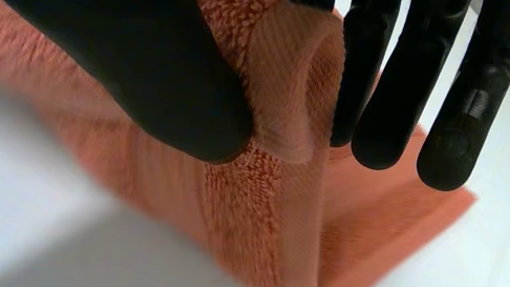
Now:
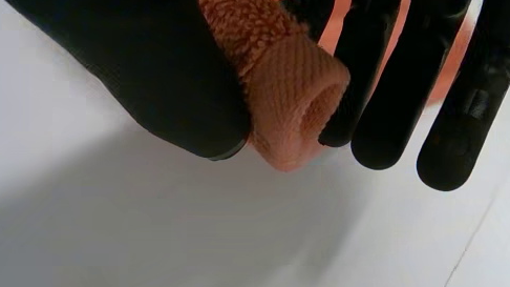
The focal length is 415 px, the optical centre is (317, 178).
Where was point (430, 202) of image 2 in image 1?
[440, 280]
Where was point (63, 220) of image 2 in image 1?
out of view
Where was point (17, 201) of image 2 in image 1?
out of view
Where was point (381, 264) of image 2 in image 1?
out of view
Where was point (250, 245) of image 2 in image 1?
out of view
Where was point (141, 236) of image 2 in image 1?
out of view
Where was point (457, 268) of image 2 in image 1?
out of view
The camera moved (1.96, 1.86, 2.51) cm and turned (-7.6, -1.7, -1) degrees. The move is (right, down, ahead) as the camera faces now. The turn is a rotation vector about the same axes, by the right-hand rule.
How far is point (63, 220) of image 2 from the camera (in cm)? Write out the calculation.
Same point in image 1: out of view, so can't triangulate
Depth: about 14.7 cm
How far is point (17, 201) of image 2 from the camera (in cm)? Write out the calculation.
Same point in image 1: out of view, so can't triangulate
Depth: about 14.2 cm
